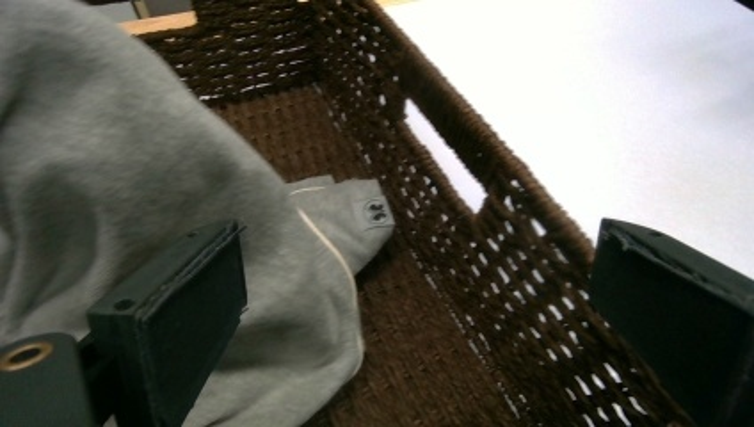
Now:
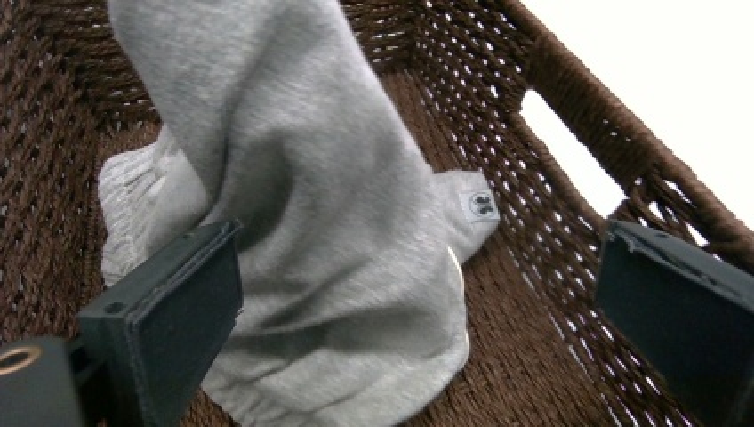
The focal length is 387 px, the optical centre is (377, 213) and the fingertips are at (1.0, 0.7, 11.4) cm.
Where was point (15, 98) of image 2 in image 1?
out of view
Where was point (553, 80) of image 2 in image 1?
[419, 89]
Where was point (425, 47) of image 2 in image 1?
[326, 60]
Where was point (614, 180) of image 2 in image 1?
[475, 180]
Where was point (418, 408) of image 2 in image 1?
[303, 420]
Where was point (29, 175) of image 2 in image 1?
out of view
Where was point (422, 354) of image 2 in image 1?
[312, 365]
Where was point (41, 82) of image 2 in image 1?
out of view
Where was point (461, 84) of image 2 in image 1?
[358, 95]
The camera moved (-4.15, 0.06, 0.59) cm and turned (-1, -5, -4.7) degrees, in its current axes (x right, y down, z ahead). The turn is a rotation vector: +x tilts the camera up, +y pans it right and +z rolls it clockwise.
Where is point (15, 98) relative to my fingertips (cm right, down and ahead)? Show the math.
In image 1: out of view, so can't triangulate
Depth by eye ≈ 18.8 cm
Right of the camera ≈ -17.8 cm
Down from the camera ≈ -5.6 cm
Offset = (right, down, depth) - fingertips = (-17.8, -5.6, 18.8) - (1.0, 0.7, 11.4) = (-18.8, -6.3, 7.4) cm
Between the fingers? no
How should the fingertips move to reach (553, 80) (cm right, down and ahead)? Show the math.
In image 1: (419, 89)
Lens distortion: small
Corrected for the turn = (419, 89) rotated by (1, 5, 4.7) degrees = (464, 85)
Shift in x = 464 - 553 = -89 px
Pixels from centre = 464 - 377 = 87 px
Depth = (focal length × move right - pixels from centre × move ahead) / shift = (387 × (-4.15) - 87 × 0.59) / (-89) = (-1606.05 - 51.33) / (-89) = -1657.38 / (-89) = 18.6 cm
Right of the camera = (x - centre x) × depth / focal length = (553 - 377) × 18.6 / 387 = 8.5 cm
Down from the camera = (y - centre y) × depth / focal length = (80 - 213) × 18.6 / 387 = -6.4 cm
Offset = (right, down, depth) - fingertips = (8.5, -6.4, 18.6) - (1.0, 0.7, 11.4) = (7.5, -7.1, 7.2) cm
Between the fingers? no
